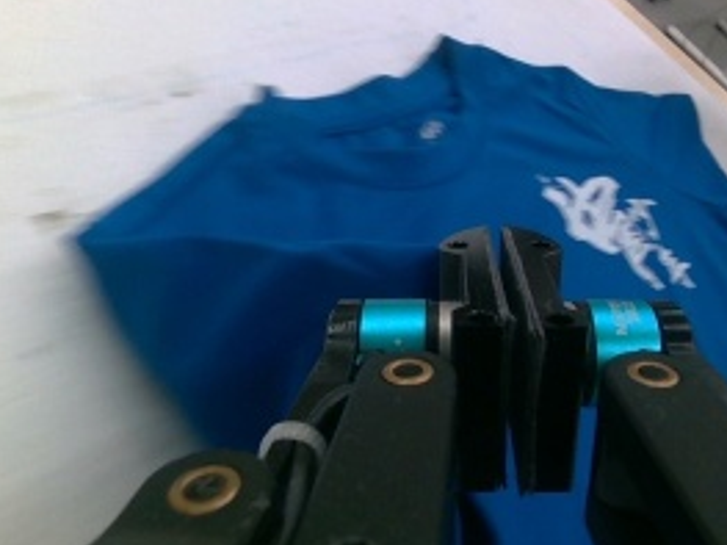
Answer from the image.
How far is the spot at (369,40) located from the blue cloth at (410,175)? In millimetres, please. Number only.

101

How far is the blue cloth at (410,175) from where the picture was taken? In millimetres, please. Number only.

255

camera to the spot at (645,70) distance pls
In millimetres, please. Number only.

447

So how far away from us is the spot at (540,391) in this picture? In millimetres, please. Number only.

87

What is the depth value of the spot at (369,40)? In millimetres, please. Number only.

314

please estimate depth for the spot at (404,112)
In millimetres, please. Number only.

280

